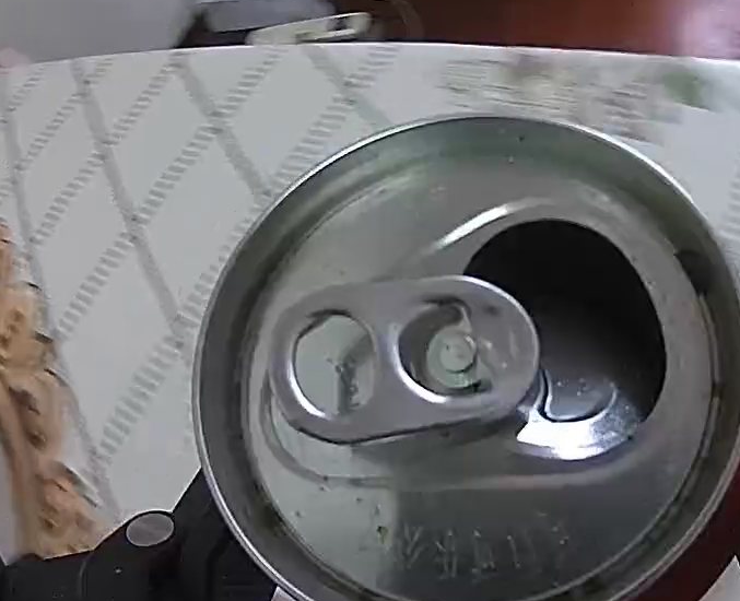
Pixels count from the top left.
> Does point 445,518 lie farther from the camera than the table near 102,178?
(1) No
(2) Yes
1
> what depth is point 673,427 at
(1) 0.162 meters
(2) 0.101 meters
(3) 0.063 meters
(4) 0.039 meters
3
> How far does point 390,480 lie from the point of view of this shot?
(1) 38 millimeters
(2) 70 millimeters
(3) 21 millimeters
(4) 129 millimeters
2
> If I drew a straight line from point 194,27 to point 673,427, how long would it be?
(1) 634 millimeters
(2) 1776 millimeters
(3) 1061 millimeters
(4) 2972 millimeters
3
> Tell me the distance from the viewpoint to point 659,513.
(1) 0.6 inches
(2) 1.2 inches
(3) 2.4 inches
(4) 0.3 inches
3
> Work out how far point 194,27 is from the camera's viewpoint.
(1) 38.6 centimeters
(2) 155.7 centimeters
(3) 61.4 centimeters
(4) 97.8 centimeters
4
